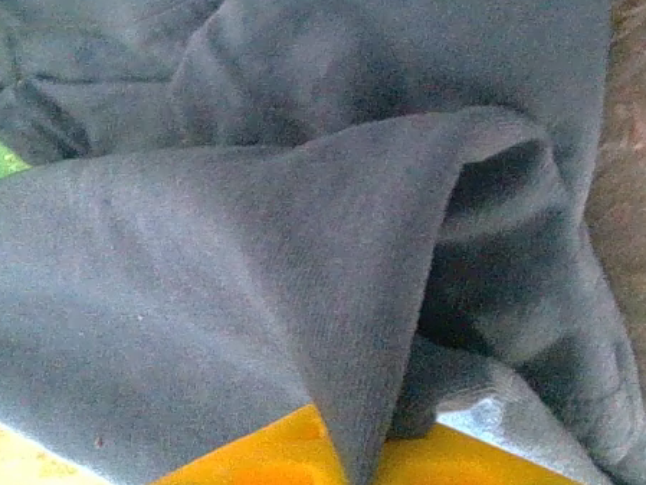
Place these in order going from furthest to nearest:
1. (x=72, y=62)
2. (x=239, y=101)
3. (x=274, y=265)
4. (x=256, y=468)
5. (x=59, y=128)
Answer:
(x=59, y=128), (x=72, y=62), (x=239, y=101), (x=274, y=265), (x=256, y=468)

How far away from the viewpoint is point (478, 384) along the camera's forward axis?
94 mm

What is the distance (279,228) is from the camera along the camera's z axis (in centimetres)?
10.0

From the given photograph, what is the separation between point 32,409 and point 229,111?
0.382 feet

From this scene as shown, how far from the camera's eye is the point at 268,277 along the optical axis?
9.4cm

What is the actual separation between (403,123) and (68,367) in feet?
0.456

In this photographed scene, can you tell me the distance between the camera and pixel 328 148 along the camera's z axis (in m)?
0.109

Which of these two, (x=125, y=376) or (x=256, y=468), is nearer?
(x=256, y=468)

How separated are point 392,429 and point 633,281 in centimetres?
7.7

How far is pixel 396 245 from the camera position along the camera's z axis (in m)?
0.085

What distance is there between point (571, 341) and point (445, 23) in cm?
7.5

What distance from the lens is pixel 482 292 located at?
0.122 m

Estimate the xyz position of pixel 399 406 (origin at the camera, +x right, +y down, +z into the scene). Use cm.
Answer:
(1.1, 2.3, 8.0)

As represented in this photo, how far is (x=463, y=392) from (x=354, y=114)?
68 mm

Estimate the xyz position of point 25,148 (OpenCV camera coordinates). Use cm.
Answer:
(-13.7, -4.3, 26.5)

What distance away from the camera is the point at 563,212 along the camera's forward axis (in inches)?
4.32

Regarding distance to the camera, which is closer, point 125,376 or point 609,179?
point 609,179

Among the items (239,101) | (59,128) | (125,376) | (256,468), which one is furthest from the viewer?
(59,128)

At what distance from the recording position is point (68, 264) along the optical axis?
164mm

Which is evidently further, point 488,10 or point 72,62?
point 72,62

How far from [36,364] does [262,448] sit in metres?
0.141

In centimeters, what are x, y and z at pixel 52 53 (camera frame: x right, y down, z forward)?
(-10.2, -7.1, 21.6)

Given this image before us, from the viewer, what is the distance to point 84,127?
0.237m
